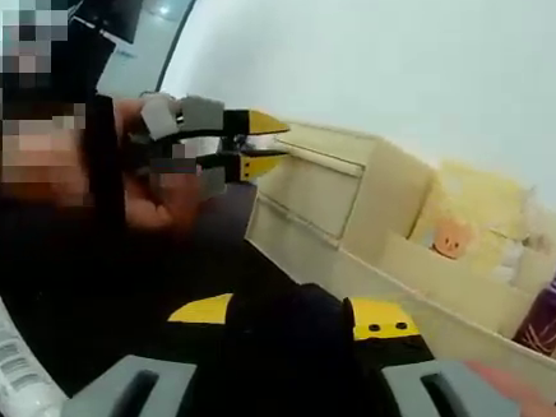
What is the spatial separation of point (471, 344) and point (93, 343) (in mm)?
207

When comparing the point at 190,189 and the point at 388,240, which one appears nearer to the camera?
the point at 190,189

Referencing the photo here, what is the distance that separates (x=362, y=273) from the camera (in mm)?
190

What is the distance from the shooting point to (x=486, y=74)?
0.874 feet

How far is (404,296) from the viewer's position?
0.160 metres

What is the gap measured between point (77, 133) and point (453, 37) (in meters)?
0.496

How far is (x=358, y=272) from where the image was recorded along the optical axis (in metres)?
0.192

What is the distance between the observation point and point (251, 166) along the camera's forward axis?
22.4 cm

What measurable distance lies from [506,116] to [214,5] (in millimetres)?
1764

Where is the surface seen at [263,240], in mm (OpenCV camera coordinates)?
(-16, 35, 295)

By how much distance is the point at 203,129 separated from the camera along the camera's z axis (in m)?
0.187

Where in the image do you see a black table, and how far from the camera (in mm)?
(79, 263), 154 mm

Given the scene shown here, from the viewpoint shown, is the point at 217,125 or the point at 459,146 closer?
the point at 217,125

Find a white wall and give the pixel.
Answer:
[463, 23]

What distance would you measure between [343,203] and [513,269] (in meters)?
0.180

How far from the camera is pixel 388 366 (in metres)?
0.063

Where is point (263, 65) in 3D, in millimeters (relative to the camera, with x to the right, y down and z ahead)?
(-50, -434, 744)

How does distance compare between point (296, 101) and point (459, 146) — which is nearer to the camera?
point (459, 146)

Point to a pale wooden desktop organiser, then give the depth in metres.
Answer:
(399,213), 0.246 metres

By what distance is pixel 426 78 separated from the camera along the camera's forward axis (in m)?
0.348
